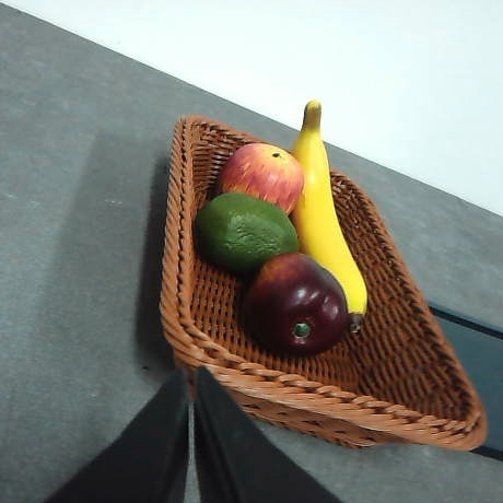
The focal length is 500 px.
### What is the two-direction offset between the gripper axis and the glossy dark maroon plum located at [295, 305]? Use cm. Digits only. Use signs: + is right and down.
6.1, 5.6

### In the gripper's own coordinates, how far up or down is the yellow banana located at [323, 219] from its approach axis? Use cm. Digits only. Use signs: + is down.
3.9

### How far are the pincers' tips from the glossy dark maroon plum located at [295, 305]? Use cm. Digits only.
18.2

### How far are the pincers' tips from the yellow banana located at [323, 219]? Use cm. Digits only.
31.4

